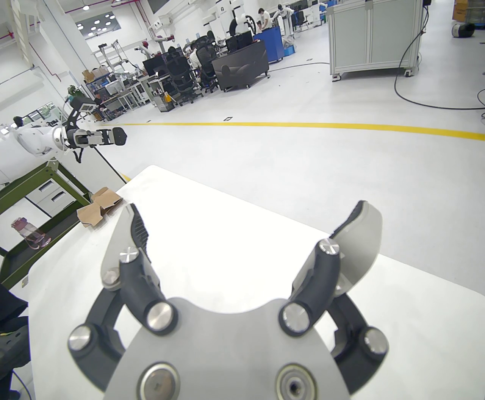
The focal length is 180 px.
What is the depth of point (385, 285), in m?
0.25
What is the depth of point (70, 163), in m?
1.33
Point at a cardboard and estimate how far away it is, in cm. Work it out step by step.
Pixel: (105, 199)
Edge pixels: (81, 222), (113, 191)
Size in pixels = sqrt((113 - 81)**2 + (222 - 191)**2) = 45 px
True size ~ 14.1 cm
Depth = focal length * true size / size in pixels = 180 * 14.1 / 45 = 56.4 cm
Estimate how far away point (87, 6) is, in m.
4.98
